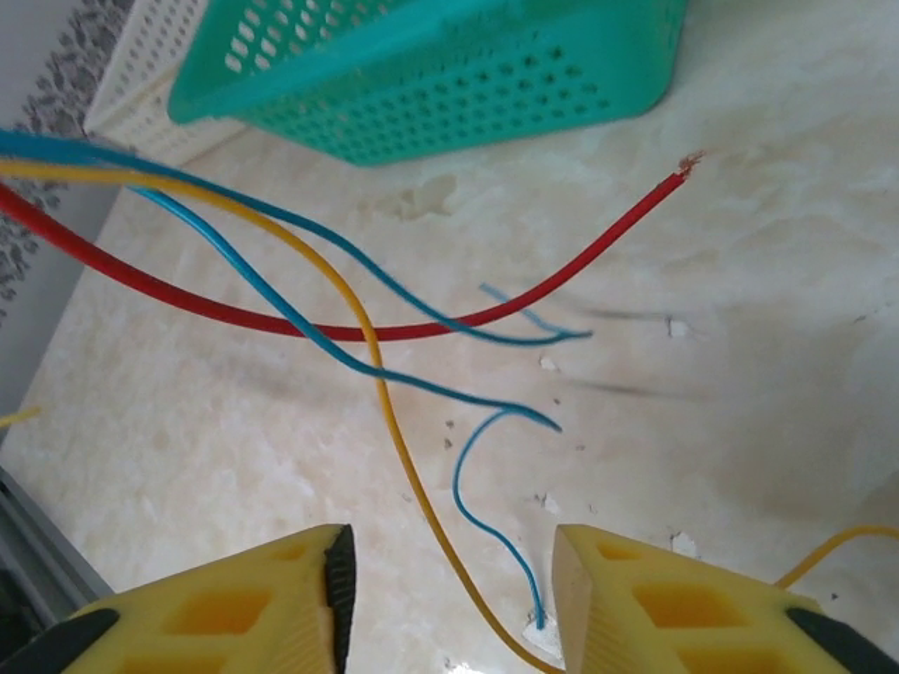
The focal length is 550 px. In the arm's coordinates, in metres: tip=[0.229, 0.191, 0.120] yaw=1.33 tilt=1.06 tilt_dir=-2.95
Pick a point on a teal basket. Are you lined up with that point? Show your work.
Teal basket: at (370, 83)
Going straight down, the gripper lands at: (660, 579)
Offset right in the picture ≈ -0.059 m
Offset up in the picture ≈ 0.186 m
Picture right, in the arm's axes = (cos(yaw), sin(yaw)) = (cos(1.33), sin(1.33)) = (0.238, 0.971)
Picture up, in the arm's axes = (-sin(yaw), cos(yaw)) = (-0.971, 0.238)
Move = offset right × picture right + offset up × picture up = -0.059 × (0.238, 0.971) + 0.186 × (-0.971, 0.238) = (-0.195, -0.013) m
New position = tip + move = (0.229, 0.191) + (-0.195, -0.013) = (0.034, 0.178) m
Distance to move = √((-0.195)² + (-0.013)²) = 0.195 m
Lined up (within 0.02 m)? 0.195 ≥ 0.02, so no
